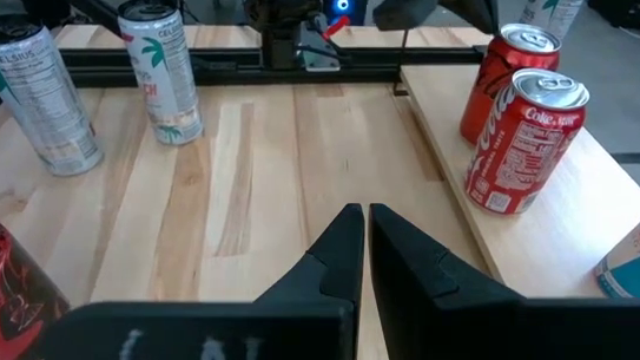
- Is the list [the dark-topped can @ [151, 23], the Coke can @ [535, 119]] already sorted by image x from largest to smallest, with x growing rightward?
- no
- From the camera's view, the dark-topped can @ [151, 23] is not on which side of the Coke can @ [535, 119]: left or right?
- right
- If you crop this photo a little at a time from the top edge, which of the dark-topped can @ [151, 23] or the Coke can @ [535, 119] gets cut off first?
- the dark-topped can
